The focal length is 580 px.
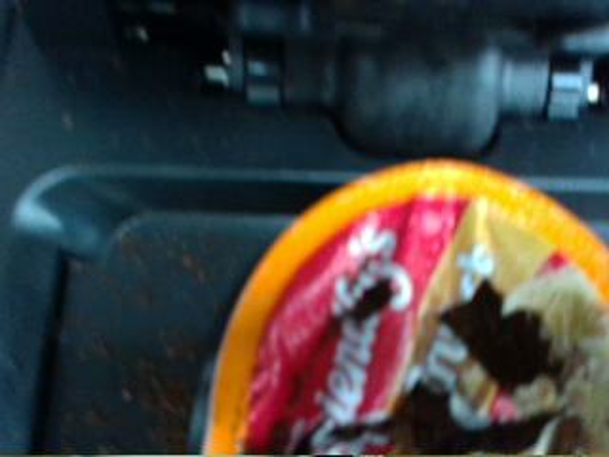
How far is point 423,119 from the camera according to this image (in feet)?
0.26

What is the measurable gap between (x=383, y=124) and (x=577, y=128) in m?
0.03

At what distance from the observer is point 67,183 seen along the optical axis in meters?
0.07

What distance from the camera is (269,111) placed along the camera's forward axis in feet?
0.26

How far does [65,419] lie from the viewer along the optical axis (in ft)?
0.23

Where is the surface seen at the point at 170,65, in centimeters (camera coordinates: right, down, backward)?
(-2.0, -2.2, -8.1)

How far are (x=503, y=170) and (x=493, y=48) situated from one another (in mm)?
16

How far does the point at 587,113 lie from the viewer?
0.09 meters

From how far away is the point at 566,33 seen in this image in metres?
0.08

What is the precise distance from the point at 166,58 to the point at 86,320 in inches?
1.46

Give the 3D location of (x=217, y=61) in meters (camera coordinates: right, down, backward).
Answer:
(-0.014, -0.023, -0.083)

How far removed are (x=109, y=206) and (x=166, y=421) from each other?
29 millimetres

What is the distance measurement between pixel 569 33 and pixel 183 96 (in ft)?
0.17

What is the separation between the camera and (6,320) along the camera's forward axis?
2.67 inches

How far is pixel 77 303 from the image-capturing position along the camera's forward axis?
7.6cm

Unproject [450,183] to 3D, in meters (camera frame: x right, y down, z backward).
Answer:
(0.017, -0.006, -0.074)

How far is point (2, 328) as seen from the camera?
0.07 m
